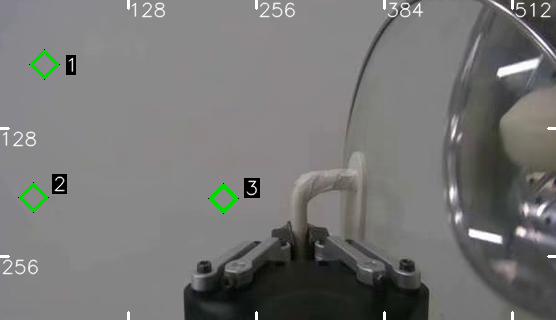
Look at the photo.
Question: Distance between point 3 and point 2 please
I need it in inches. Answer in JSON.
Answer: {"answer_in": 15.1}

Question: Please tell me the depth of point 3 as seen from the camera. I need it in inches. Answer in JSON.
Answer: {"answer_in": 22.3}

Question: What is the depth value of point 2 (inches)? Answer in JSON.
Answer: {"answer_in": 23.7}

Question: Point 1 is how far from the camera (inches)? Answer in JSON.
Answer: {"answer_in": 23.0}

